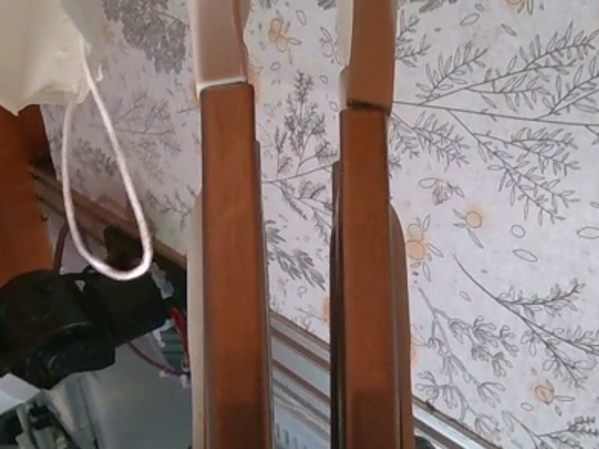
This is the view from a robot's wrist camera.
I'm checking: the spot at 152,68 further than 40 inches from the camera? No.
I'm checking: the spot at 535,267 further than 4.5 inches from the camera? Yes.
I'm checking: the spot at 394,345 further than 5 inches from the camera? No.
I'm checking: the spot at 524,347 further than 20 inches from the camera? No.
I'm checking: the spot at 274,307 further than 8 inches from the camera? Yes.
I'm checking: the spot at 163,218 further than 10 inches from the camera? Yes.
